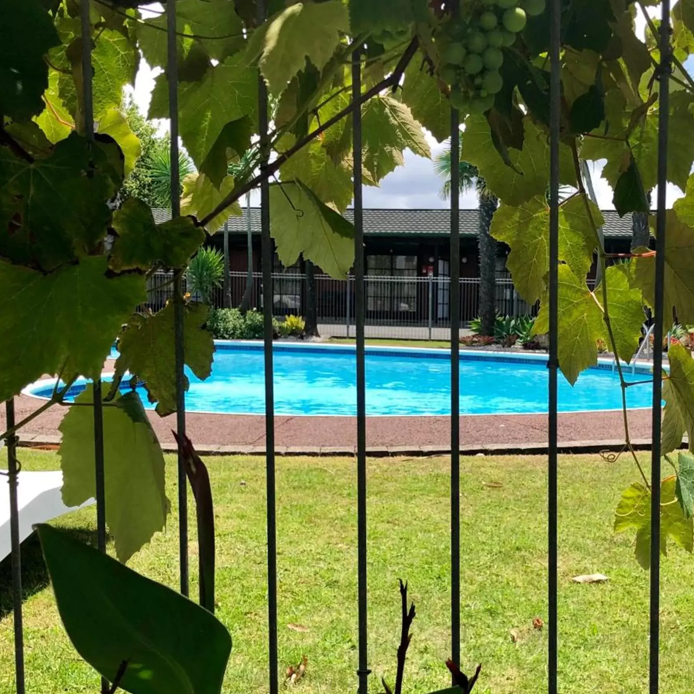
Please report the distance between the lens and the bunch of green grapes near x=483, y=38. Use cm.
That's 116.5cm.

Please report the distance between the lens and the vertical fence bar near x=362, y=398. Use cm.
That's 146.1cm.

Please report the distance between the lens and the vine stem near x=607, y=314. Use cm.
That's 146.6cm.

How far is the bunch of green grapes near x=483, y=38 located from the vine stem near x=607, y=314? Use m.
I get 0.414m.

